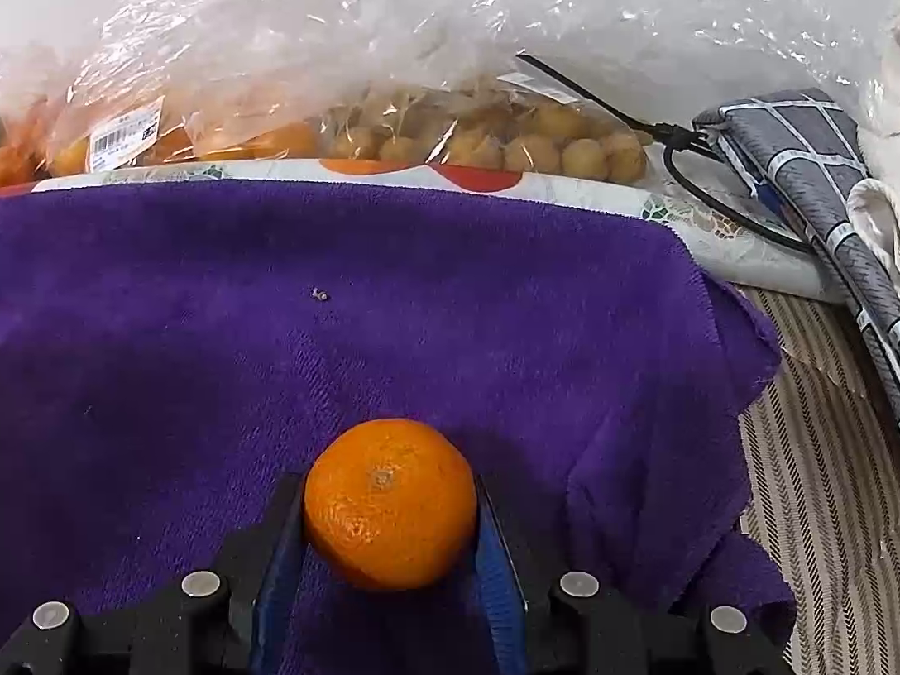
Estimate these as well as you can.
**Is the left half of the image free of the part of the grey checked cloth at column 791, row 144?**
Yes

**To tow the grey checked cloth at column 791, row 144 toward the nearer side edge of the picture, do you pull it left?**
No

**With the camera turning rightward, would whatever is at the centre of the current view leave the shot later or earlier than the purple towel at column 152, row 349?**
Later

